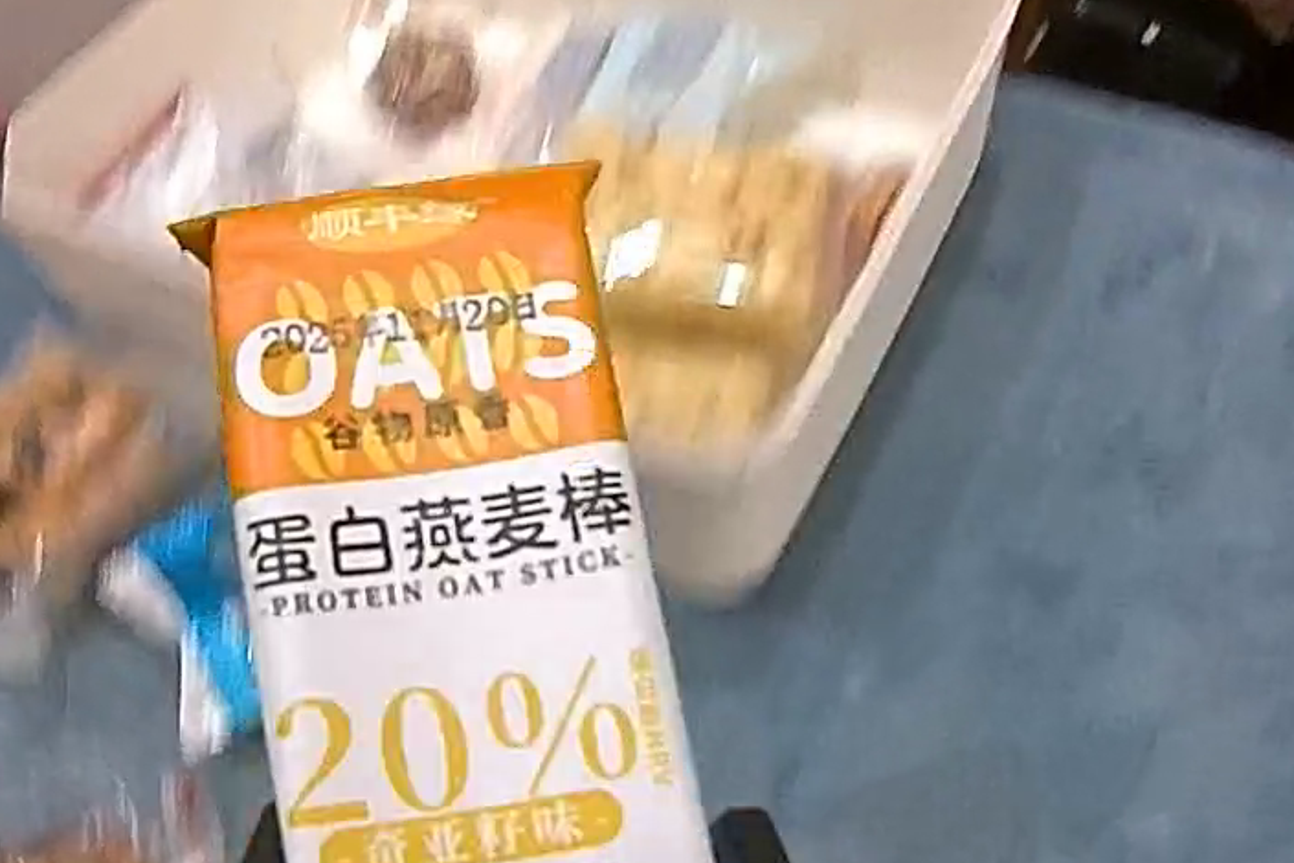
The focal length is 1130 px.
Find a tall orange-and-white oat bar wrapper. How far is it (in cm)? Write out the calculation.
Position in the image: (476, 639)
Endpoints: (268, 747), (676, 690)
Apparent span = √((676 − 268)² + (747 − 690)²) = 412 px
Real span ≈ 4.0 cm
Distance = focal length × real span ÷ apparent span = 1130 × 4.0 ÷ 412 = 11.0 cm
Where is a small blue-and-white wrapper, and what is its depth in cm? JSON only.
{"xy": [200, 621], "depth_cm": 31.9}
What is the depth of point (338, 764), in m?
0.106
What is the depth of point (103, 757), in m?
0.331
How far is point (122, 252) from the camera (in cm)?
33.3
